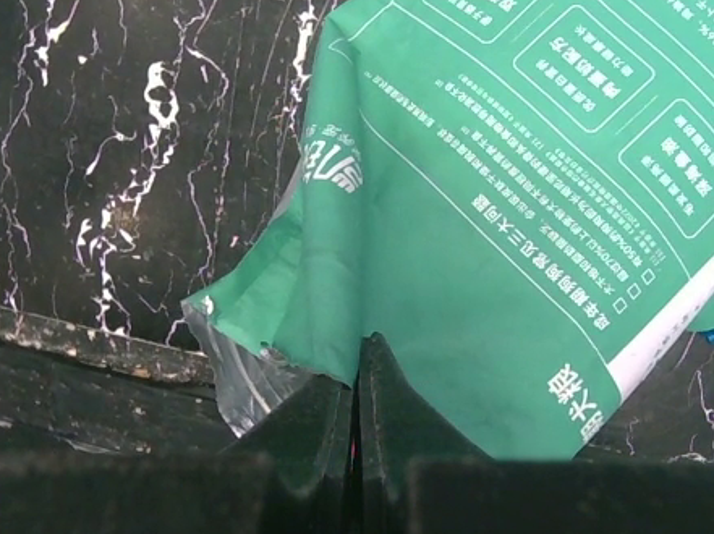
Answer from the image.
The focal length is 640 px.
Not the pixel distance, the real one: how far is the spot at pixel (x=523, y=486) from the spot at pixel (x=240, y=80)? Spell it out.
forty-two centimetres
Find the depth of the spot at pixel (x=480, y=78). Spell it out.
eighteen centimetres
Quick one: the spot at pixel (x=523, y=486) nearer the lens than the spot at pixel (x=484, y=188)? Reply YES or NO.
YES
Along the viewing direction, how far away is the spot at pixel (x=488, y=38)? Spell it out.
eighteen centimetres
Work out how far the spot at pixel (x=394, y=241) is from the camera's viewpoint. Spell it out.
seventeen centimetres
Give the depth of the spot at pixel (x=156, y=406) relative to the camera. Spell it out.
forty-nine centimetres
